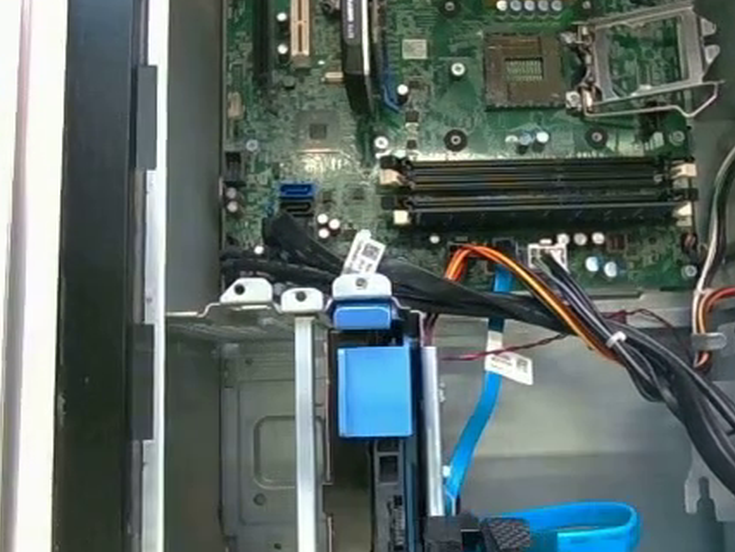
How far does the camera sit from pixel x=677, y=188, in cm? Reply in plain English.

The distance between the lens and pixel x=677, y=188 is 33.2 cm.

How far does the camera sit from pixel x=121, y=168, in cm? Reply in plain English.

The distance between the lens and pixel x=121, y=168 is 19.7 cm.

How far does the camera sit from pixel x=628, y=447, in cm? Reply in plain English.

The distance between the lens and pixel x=628, y=447 is 34.6 cm.

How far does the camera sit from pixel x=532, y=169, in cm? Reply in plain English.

The distance between the lens and pixel x=532, y=169 is 34.5 cm.

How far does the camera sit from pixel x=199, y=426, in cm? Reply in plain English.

The distance between the lens and pixel x=199, y=426 is 31.6 cm.

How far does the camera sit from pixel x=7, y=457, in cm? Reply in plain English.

The distance between the lens and pixel x=7, y=457 is 36.1 cm.

